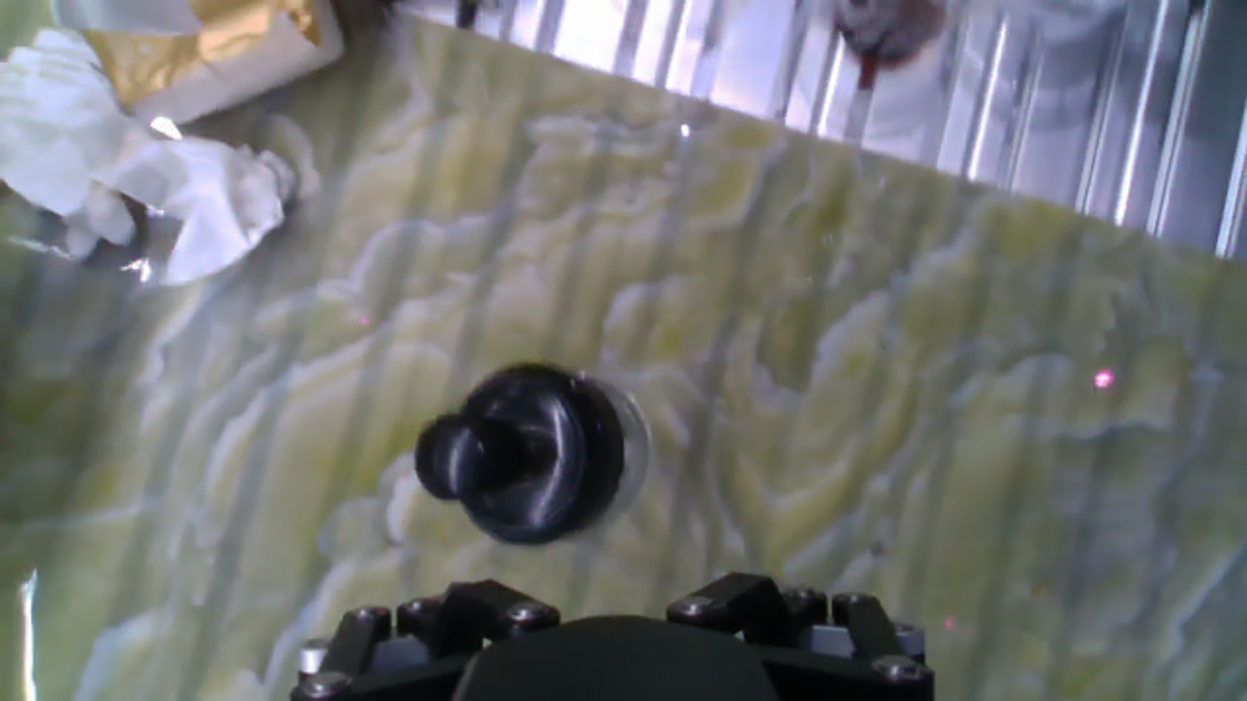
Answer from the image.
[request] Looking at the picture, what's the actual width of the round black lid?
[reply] 2.4 inches.
